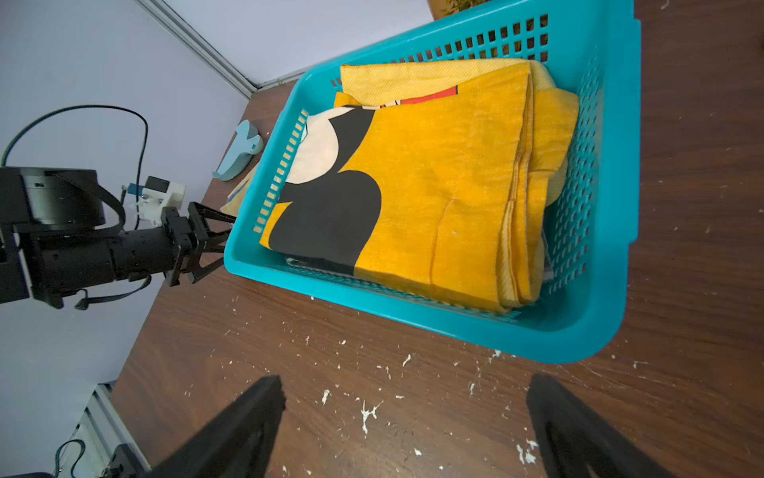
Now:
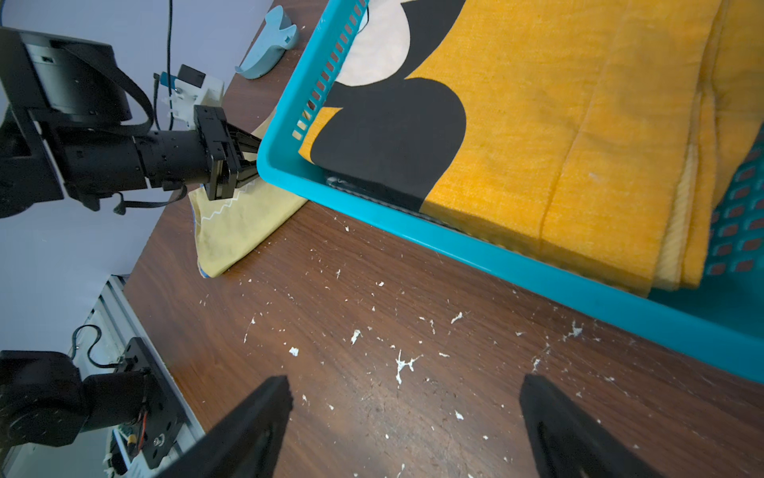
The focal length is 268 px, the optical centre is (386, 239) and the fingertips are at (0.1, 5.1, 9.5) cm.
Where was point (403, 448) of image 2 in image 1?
out of view
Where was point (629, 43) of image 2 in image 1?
[478, 131]
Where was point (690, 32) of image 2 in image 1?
[513, 120]
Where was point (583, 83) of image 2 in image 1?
[454, 162]
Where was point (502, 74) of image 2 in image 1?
[404, 160]
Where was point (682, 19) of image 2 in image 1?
[507, 112]
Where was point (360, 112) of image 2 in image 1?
[306, 203]
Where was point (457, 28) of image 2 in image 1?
[371, 131]
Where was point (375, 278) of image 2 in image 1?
[338, 338]
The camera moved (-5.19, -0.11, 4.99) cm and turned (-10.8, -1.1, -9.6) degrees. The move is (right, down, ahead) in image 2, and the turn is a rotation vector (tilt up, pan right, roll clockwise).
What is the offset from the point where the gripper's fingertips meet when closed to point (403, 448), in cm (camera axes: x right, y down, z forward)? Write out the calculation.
Match in image 1: out of view, so can't triangulate
Depth by eye ≈ 22.6 cm
Right of the camera ≈ 1.4 cm
Down from the camera ≈ 16.5 cm
Offset = (right, down, depth) − fingertips = (1.4, 16.5, 22.6) − (0.1, 5.1, 9.5) = (1.3, 11.4, 13.1) cm
Between the fingers? no
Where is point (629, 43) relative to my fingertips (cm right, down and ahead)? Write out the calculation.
Match in image 1: (478, 131)
Lens distortion: small
Without the rotation = (478, 131) rotated by (10.8, 1.1, 9.6) degrees = (516, 86)
Shift in x = 516 − 629 = -113 px
Pixels from centre = 516 − 386 = 130 px
Depth = (focal length × move right − pixels from centre × move ahead) ÷ shift = (268 × (-5.19) − 130 × 4.99) ÷ (-113) = (-1390.92 − 648.7) ÷ (-113) = -2039.62 ÷ (-113) = 18.0 cm
Right of the camera ≈ 16.3 cm
Down from the camera ≈ -12.3 cm
Offset = (right, down, depth) − fingertips = (16.3, -12.3, 18.0) − (0.1, 5.1, 9.5) = (16.2, -17.4, 8.5) cm
Between the fingers? no
